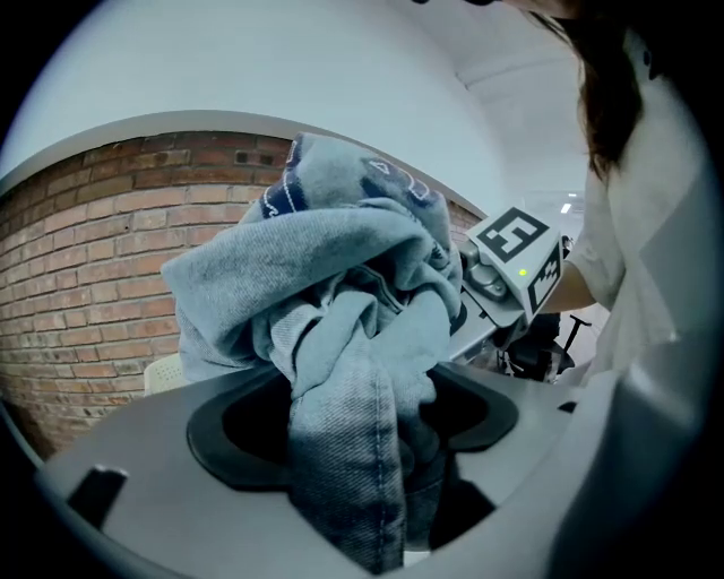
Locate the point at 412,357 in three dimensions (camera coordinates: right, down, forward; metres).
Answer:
(0.028, 0.039, 0.086)

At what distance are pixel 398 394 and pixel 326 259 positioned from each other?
0.237ft

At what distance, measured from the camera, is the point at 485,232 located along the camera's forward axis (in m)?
0.141

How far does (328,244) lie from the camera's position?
73 mm

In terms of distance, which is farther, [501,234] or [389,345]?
[501,234]

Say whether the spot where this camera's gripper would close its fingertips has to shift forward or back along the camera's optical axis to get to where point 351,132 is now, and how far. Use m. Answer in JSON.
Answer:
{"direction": "forward", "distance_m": 0.304}

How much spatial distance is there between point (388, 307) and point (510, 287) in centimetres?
10.9

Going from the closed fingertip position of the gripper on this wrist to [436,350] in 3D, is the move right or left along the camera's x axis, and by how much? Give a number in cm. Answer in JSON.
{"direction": "right", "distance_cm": 3.7}

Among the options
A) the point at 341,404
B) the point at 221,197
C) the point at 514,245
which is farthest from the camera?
the point at 221,197

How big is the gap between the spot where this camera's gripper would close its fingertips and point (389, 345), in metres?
0.032

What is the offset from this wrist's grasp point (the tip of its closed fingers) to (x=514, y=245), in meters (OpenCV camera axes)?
(0.123, -0.087, 0.004)

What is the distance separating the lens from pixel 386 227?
8.0cm

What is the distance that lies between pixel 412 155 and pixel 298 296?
2.523 feet

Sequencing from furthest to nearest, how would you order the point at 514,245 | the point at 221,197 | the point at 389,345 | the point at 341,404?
the point at 221,197, the point at 514,245, the point at 389,345, the point at 341,404

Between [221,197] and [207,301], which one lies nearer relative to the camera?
[207,301]

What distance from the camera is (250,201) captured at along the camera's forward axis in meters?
0.419

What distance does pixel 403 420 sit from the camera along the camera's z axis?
0.226 ft

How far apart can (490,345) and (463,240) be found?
1.438m

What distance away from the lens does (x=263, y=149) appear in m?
0.399

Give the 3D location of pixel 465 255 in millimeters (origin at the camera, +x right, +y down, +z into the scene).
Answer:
(98, -28, 143)

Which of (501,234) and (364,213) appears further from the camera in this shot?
(501,234)

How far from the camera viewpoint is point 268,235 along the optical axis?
0.065 m

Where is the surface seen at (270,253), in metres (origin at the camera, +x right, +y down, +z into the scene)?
(-0.037, -0.013, 0.066)

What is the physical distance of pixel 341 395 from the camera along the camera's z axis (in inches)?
2.45

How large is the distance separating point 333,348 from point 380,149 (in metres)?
0.647

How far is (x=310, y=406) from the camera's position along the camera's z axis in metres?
0.062

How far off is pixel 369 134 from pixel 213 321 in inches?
25.53
